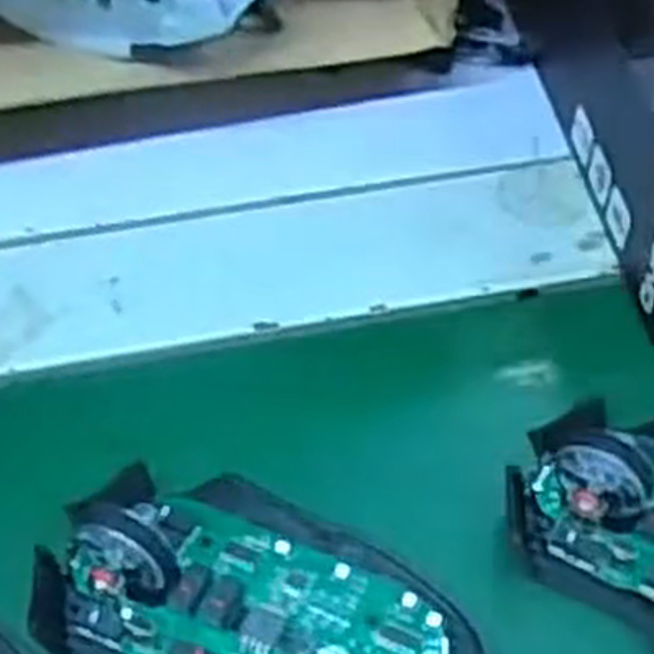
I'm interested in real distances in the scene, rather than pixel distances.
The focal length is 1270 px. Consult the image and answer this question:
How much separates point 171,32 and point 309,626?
7.36 inches

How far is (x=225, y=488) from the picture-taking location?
352mm

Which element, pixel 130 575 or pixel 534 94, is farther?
pixel 534 94

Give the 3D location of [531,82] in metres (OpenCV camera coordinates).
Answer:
(0.072, -0.085, 0.455)

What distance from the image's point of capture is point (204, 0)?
385 mm

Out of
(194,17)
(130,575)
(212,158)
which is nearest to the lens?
(130,575)

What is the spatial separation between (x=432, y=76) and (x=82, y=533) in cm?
21.8

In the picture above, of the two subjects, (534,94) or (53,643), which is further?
(534,94)

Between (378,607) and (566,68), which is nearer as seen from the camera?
(378,607)

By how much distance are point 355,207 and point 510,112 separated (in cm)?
6.9

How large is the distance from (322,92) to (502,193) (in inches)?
2.94

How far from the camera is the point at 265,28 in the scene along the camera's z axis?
418mm

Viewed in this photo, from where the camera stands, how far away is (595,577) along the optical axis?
32.7 cm

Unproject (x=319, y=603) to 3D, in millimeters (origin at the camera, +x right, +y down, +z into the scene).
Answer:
(-2, 71, 321)

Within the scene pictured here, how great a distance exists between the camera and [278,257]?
1.329 ft

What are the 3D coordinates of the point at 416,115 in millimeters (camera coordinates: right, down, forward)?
(31, -72, 447)

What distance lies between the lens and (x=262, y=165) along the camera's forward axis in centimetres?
43.3

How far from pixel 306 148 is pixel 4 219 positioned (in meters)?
0.102

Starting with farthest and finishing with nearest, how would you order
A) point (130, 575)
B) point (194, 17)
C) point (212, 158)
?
point (212, 158)
point (194, 17)
point (130, 575)

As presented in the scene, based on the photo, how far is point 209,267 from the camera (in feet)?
1.325

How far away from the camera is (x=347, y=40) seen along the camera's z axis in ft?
1.392

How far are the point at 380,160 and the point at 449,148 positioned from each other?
2.4 centimetres

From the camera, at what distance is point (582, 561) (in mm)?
328
